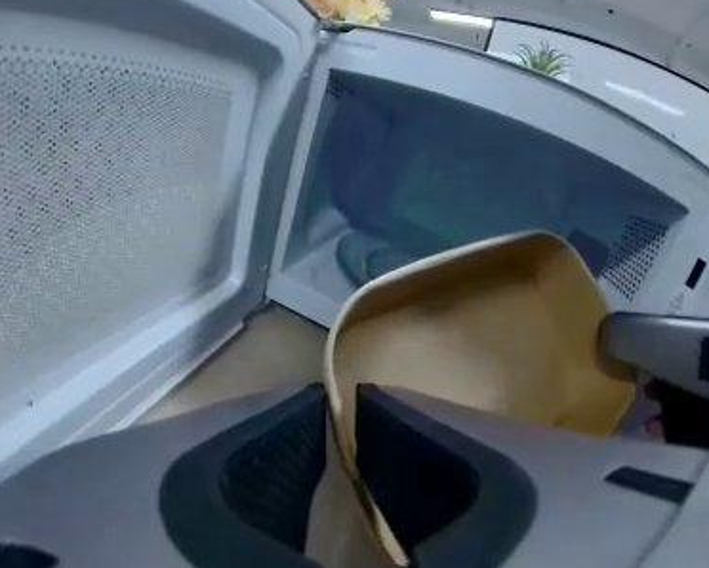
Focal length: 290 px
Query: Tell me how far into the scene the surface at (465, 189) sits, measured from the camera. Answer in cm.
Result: 41.2 cm
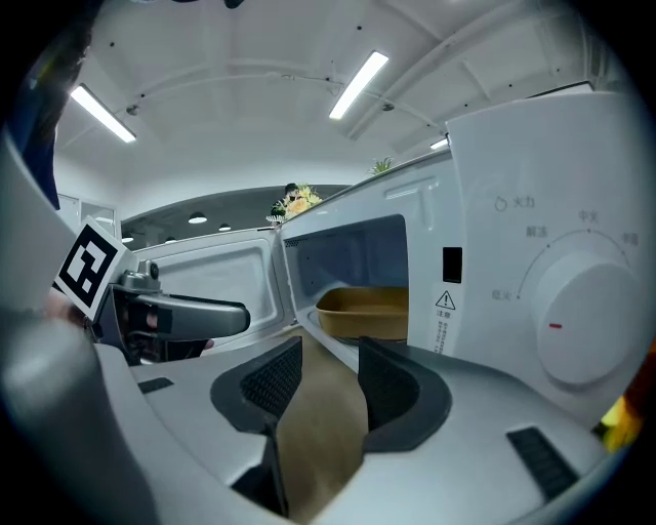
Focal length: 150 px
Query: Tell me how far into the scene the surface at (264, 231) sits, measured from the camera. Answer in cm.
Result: 31.4 cm
